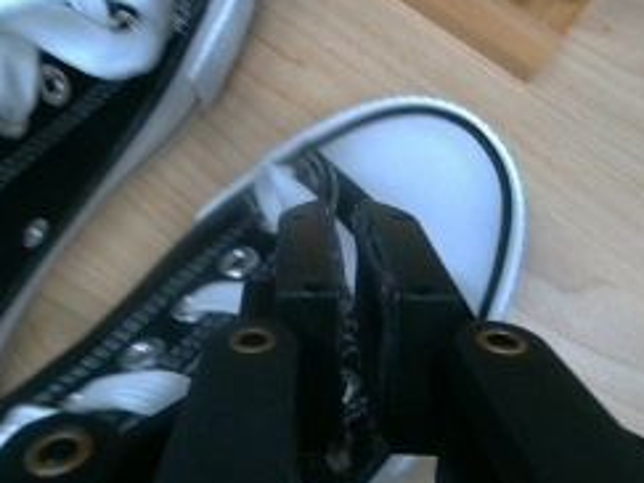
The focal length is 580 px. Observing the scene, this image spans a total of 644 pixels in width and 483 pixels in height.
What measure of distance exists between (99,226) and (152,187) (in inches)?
0.89

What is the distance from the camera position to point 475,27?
0.22m

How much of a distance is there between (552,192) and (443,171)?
0.04 metres

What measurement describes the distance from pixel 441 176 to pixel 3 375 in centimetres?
16.0

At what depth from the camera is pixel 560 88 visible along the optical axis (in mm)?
229

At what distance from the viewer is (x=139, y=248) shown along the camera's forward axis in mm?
191

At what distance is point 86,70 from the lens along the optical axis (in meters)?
0.14

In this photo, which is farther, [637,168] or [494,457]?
[637,168]

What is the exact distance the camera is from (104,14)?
0.14 m

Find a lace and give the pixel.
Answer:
(276,192)

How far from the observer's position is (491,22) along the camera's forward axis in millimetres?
223

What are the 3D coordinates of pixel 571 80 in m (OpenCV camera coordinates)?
(0.098, -0.063, 0.231)

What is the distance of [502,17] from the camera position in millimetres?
224

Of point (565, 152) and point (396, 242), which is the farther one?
point (565, 152)

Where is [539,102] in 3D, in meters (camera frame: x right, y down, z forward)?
(0.083, -0.054, 0.226)

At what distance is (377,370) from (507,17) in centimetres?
18.6

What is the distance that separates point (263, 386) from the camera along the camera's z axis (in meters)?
0.07

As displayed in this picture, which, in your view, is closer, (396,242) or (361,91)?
(396,242)
